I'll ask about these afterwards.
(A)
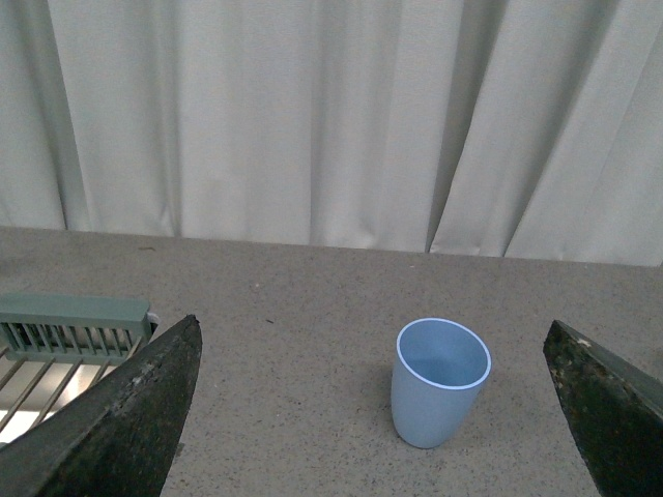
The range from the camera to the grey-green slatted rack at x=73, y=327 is 0.467 meters.
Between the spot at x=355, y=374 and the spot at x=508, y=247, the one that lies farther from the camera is the spot at x=508, y=247.
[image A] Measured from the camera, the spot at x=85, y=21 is 0.500 meters away.
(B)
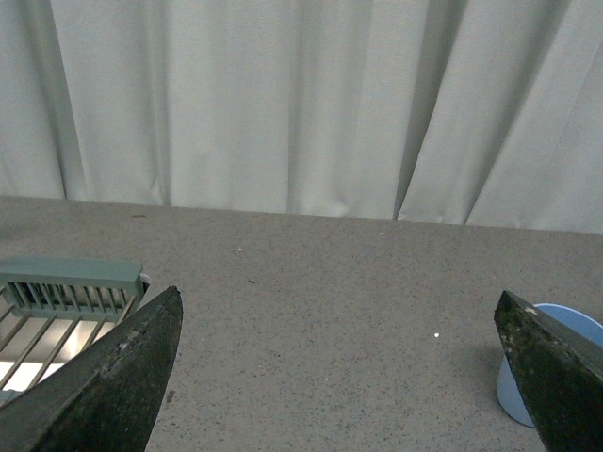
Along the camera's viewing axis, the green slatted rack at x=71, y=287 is 0.472 meters out.
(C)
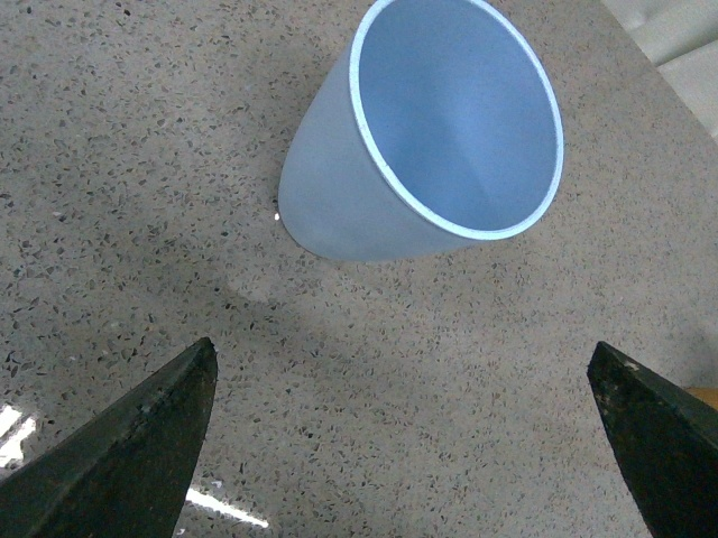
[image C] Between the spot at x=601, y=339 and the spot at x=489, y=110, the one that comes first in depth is the spot at x=489, y=110.
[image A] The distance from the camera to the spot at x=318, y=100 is 0.558 meters.
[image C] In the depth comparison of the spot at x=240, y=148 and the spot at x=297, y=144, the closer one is the spot at x=297, y=144.
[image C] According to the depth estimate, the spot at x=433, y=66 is 0.160 meters from the camera.
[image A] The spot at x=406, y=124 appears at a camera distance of 0.563 meters.
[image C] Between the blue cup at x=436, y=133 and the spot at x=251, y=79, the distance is 0.093 meters.
